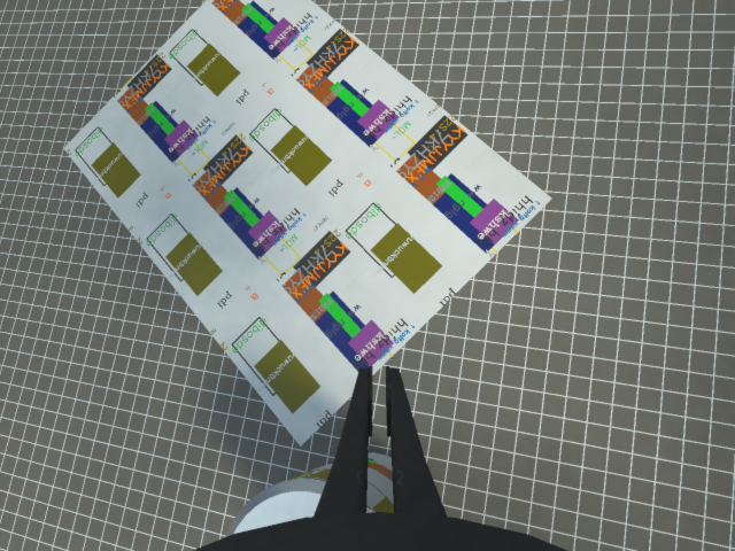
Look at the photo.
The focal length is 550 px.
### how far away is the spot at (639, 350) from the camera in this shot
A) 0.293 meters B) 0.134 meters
A) 0.293 meters

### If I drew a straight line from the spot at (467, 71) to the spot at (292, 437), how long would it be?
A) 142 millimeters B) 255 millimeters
B) 255 millimeters

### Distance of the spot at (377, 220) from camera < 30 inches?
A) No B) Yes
B) Yes

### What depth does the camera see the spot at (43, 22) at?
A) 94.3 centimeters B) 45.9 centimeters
B) 45.9 centimeters

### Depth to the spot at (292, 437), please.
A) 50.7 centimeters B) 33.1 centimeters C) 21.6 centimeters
B) 33.1 centimeters

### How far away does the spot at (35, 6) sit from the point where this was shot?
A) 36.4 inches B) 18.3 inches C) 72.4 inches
B) 18.3 inches

